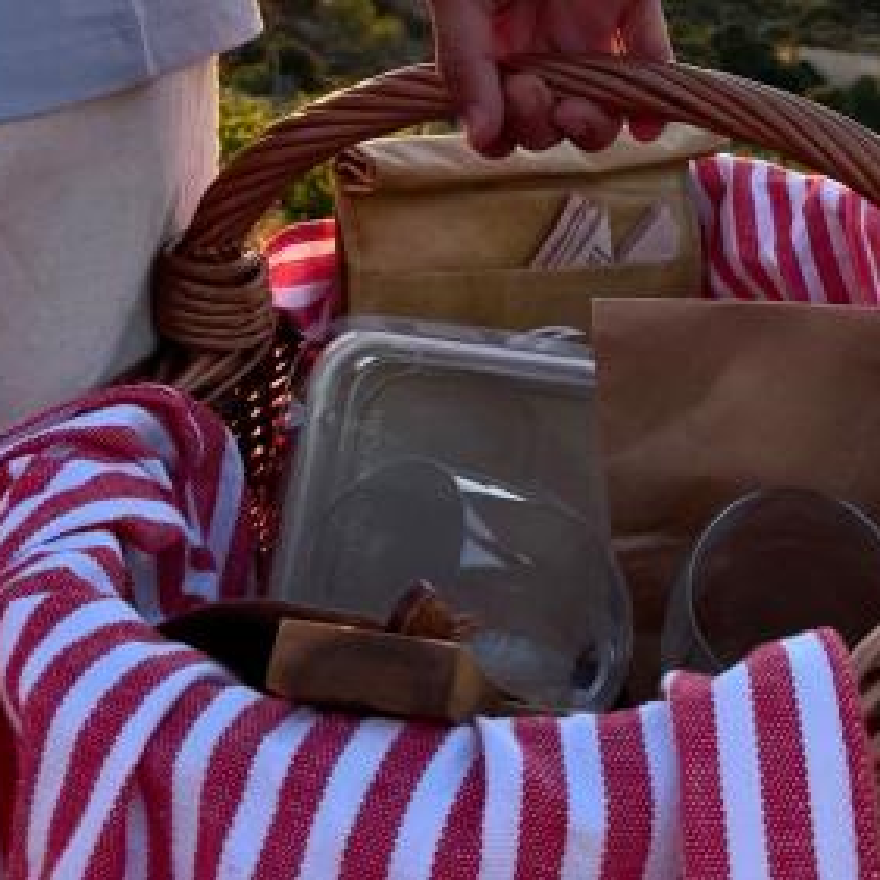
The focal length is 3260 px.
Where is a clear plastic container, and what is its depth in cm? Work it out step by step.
Pixel: (461, 499)
Edge pixels: (327, 349), (621, 684)
Apparent size = √((621 - 327)² + (684 - 349)²) = 446 px
Actual size ≈ 21.8 cm
Distance = focal length × actual size / apparent size = 3260 × 21.8 / 446 = 159.3 cm
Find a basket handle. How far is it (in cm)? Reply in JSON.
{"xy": [715, 101], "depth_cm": 147.0}
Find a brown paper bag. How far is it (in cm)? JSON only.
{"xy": [768, 427], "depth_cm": 154.7}
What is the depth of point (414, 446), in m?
1.65
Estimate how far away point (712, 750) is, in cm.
121.5
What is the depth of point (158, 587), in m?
1.43
